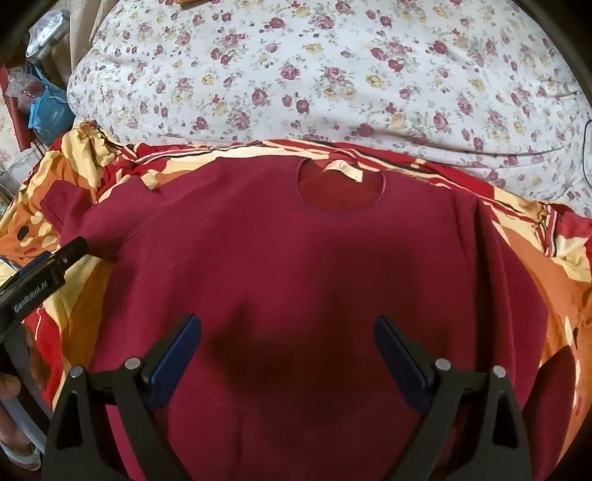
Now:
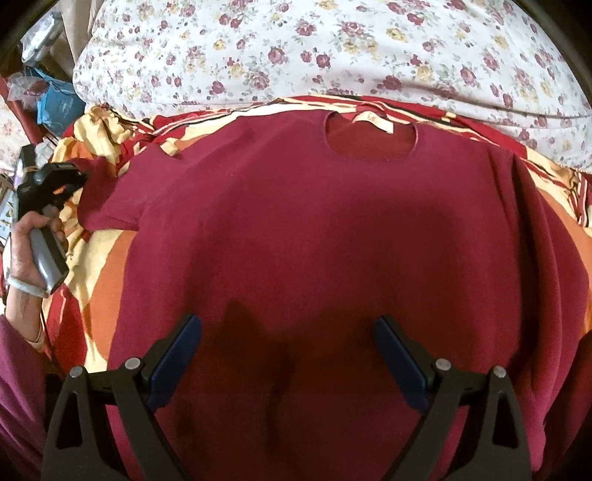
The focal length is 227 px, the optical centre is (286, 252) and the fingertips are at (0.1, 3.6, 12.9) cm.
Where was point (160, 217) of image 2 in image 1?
[139, 252]
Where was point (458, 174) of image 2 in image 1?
[421, 221]
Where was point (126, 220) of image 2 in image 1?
[105, 251]
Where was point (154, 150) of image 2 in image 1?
[135, 182]
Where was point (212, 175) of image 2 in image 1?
[189, 217]
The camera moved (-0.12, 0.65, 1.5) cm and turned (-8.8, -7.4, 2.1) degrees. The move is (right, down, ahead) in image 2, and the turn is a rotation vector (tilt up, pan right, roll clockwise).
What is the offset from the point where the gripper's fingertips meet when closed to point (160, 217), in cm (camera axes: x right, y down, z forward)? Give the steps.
In image 1: (139, 252)
Lens distortion: too large to triangulate
Depth by eye ~ 17.3 cm
Right of the camera ~ -10.8 cm
Down from the camera ~ -3.1 cm
From the fingertips = (right, down, depth) - fingertips = (-10.8, -3.1, 17.3) - (0.1, 3.6, 12.9) = (-10.9, -6.7, 4.4) cm
Would closing now pinch that exact spot? no
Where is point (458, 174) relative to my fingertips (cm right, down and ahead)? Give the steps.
In image 1: (421, 221)
Lens distortion: too large to triangulate
Depth by eye ~ 14.7 cm
Right of the camera ~ 15.1 cm
Down from the camera ~ -6.9 cm
From the fingertips = (right, down, depth) - fingertips = (15.1, -6.9, 14.7) - (0.1, 3.6, 12.9) = (15.0, -10.5, 1.8) cm
Would closing now pinch that exact spot? no
